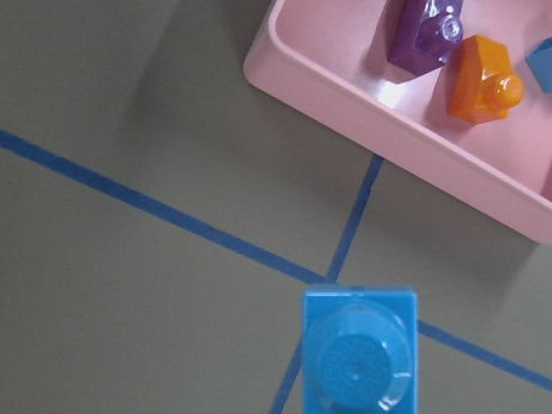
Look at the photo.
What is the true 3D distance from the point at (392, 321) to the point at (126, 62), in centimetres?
Approximately 30.3 centimetres.

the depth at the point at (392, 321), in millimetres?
The camera is 138 millimetres from the point at (392, 321).

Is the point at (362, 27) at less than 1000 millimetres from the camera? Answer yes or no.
Yes.

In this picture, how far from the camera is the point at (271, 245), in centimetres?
Maybe 41.0 centimetres.

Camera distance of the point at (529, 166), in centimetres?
That's 48.0 centimetres.

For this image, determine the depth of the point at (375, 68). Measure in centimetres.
About 43.8 centimetres.

